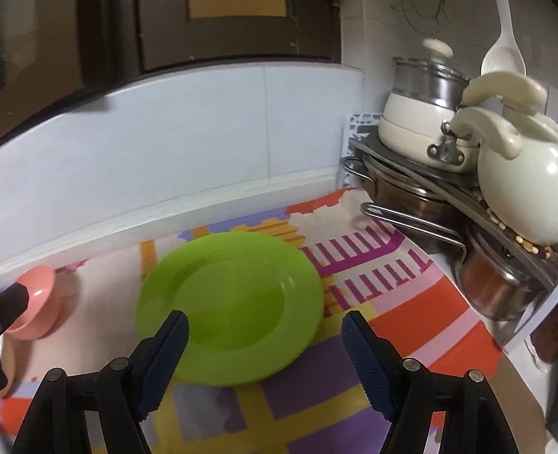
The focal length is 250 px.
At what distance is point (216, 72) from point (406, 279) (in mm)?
378

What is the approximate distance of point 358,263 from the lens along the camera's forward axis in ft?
1.092

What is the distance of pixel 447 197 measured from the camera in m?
0.249

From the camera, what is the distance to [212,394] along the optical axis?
191mm

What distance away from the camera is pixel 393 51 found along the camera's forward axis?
34.6 centimetres

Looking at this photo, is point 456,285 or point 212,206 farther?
point 212,206

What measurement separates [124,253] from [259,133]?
0.279m

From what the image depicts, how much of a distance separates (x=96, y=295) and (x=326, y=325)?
0.312 meters

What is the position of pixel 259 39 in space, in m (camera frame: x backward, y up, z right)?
(-0.328, 0.312, -0.027)

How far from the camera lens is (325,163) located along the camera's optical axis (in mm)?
441

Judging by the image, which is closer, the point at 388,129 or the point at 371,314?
the point at 371,314

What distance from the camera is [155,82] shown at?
258mm

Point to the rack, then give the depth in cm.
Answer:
(444, 192), 25.1 cm

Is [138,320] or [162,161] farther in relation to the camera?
[162,161]

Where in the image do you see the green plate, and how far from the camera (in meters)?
[229,302], 0.279 meters

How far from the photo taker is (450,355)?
0.208m

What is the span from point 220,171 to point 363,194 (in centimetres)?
23.0

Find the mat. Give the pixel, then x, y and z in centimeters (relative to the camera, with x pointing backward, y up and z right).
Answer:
(302,420), at (-17.2, -16.9, 2.4)

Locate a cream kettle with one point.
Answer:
(529, 192)

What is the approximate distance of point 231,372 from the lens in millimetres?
200

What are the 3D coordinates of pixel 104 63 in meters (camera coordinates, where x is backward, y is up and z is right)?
(-0.226, 0.233, -0.232)
